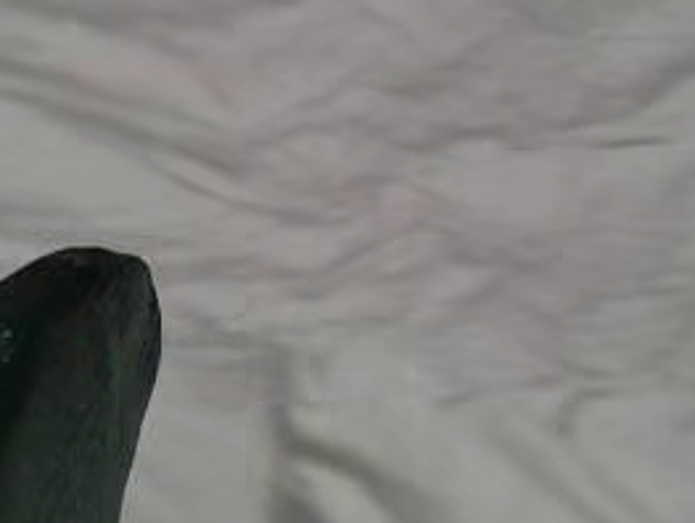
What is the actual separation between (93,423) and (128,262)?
1.9 centimetres

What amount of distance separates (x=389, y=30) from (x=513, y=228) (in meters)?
0.21

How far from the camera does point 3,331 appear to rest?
0.08 meters

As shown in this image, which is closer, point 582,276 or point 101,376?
point 101,376

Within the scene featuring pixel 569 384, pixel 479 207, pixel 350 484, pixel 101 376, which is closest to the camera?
pixel 101 376

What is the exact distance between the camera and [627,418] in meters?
0.39

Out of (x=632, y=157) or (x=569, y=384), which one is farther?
(x=632, y=157)

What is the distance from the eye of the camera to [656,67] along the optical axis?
609 millimetres

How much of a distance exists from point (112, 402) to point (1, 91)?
2.091ft

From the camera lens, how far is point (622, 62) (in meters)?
0.62

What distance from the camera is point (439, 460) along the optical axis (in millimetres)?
349

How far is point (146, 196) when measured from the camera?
0.59 metres

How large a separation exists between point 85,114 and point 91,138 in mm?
27

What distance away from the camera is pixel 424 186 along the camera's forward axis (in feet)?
1.87

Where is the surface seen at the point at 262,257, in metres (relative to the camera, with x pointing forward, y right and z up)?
(0.547, -0.042, 0.002)

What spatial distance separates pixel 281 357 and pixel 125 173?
185mm

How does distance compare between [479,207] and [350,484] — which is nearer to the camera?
[350,484]

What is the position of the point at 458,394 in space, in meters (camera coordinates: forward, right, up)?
(0.372, 0.039, -0.046)

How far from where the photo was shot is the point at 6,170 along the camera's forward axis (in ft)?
2.06

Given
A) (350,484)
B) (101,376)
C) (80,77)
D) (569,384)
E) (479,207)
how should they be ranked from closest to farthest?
(101,376), (350,484), (569,384), (479,207), (80,77)

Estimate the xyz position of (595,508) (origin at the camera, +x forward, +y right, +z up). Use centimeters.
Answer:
(33.6, 7.8, -7.7)

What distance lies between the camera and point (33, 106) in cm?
67.1

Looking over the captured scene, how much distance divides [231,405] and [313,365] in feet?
0.28
